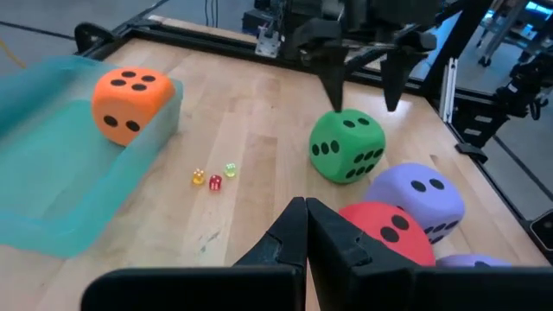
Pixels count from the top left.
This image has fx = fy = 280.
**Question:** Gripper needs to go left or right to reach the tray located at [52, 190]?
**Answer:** left

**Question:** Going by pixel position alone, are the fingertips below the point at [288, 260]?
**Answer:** no

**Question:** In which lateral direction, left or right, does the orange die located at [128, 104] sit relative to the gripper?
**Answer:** left

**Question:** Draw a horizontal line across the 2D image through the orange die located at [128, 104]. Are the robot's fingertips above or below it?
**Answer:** below

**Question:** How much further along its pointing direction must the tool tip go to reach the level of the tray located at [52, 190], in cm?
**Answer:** about 16.9 cm

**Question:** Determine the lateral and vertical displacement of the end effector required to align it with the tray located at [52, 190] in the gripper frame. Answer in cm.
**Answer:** 25.3 cm to the left, 7.8 cm down

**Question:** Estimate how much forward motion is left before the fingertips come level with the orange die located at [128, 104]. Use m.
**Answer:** about 0.225 m

